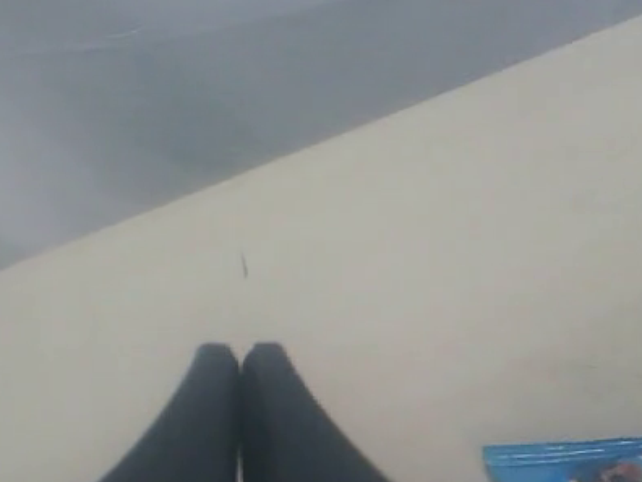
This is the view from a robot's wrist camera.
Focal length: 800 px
In terms of depth, which comes first from the camera: the spot at (214, 288) or the spot at (449, 55)? Use a full sentence. -> In the comparison between the spot at (214, 288) and the spot at (449, 55), the closer to the camera is the spot at (214, 288).
Checking: how far is the spot at (162, 81) from my camera right now in centimetres? Answer in a sentence. -> The camera's distance to the spot at (162, 81) comes out to 76.3 centimetres.
In terms of distance from the camera, does the spot at (227, 180) exceed the spot at (435, 297)? Write 1 for yes and 0 for no. -> 1
Compared with the spot at (639, 38), is the spot at (389, 33) closer to the camera? Write 1 for yes and 0 for no. -> 0
